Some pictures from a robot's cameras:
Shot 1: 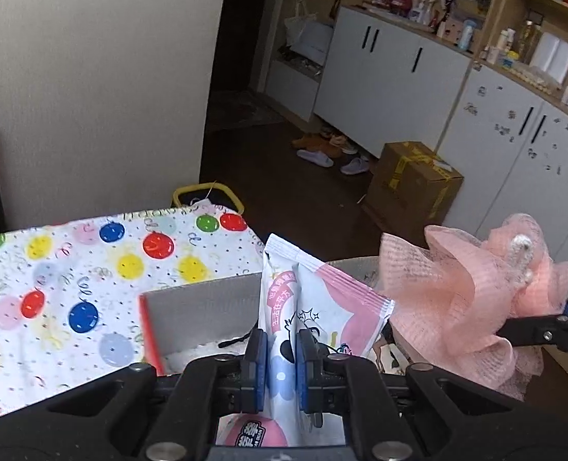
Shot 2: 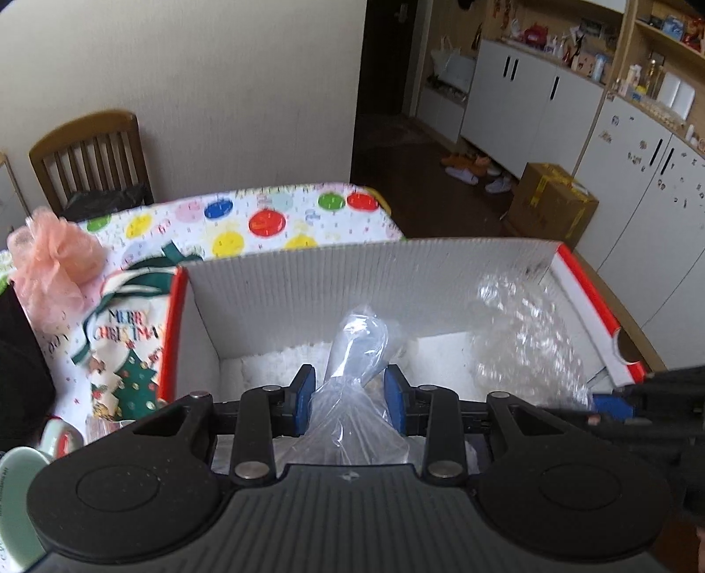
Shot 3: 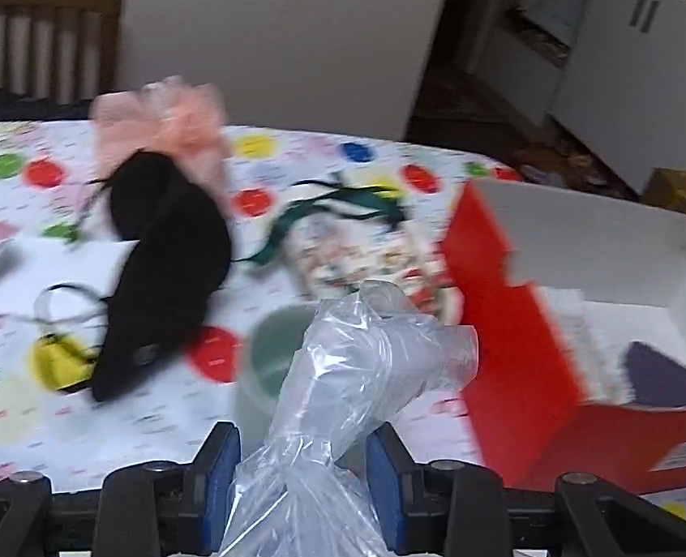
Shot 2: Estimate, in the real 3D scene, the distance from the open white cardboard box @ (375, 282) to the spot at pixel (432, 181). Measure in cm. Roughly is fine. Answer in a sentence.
It's about 194 cm.

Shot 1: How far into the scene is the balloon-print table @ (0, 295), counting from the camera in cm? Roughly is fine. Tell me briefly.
Around 39 cm.

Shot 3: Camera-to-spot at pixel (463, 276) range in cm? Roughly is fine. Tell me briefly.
42 cm from the camera.

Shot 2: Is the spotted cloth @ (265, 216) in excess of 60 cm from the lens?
no

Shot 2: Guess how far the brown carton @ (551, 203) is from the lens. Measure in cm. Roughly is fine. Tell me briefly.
About 133 cm from the camera.

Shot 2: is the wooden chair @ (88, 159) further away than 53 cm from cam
yes

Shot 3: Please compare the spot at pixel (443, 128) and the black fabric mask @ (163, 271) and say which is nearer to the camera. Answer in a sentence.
That would be the black fabric mask @ (163, 271).

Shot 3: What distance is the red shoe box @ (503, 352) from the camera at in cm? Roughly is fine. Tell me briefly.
About 36 cm from the camera.

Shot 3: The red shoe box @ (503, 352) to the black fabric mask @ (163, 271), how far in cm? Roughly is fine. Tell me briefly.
Best guess: 21 cm.

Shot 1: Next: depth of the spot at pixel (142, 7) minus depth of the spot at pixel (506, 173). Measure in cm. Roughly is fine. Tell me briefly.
Looks like -65 cm.

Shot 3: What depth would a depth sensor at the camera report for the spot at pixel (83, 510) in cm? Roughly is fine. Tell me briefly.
Approximately 9 cm.

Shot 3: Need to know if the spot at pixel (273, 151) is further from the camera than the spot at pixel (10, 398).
yes

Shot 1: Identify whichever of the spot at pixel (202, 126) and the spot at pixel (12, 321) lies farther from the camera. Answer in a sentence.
That would be the spot at pixel (202, 126).

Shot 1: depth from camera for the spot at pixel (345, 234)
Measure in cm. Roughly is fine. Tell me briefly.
190 cm from the camera.

